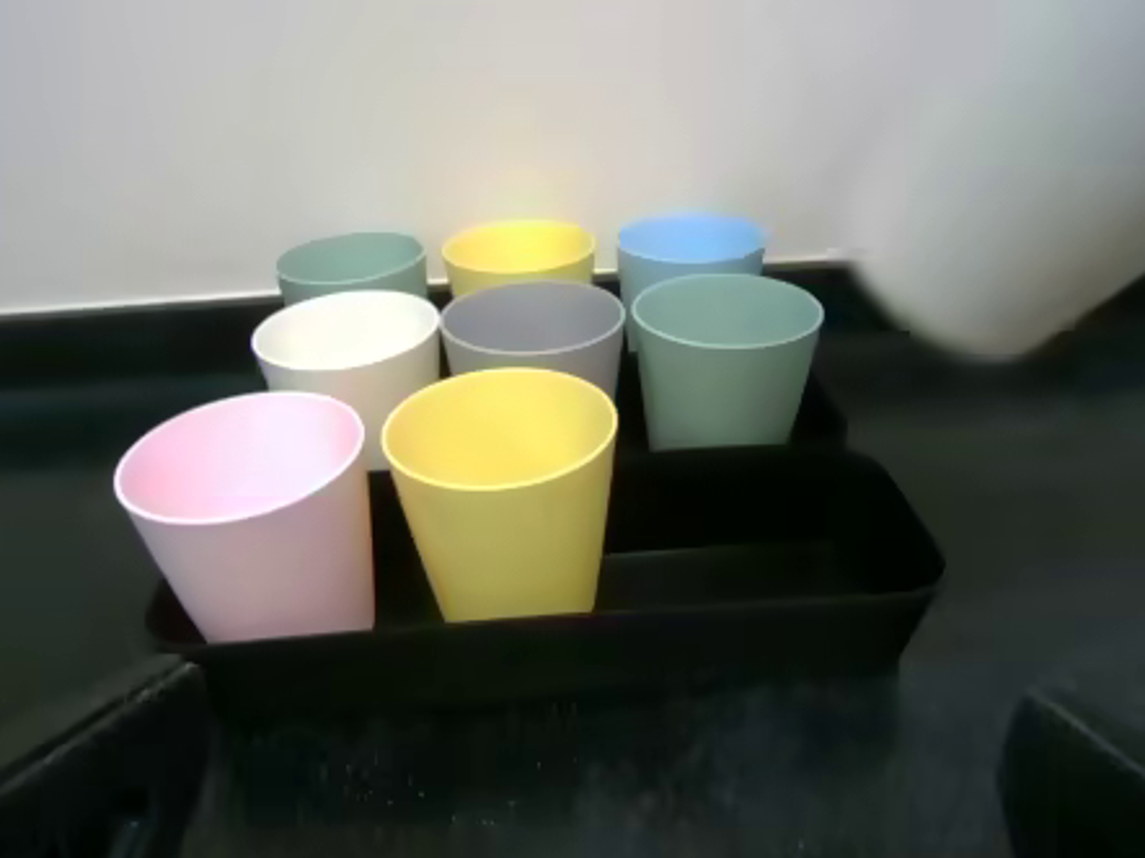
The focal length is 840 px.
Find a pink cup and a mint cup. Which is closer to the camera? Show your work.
Pink cup: pixel (244, 476), depth ≈ 28.5 cm
Mint cup: pixel (724, 324), depth ≈ 36.6 cm
Compare the depths: 28.5 < 36.6
Closer: pink cup
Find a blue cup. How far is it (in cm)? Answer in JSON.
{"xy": [714, 233], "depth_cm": 44.3}
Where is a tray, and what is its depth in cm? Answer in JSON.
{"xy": [771, 556], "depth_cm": 33.6}
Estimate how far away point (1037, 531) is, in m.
0.349
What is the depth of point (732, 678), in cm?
27.8
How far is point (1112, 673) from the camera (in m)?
0.282
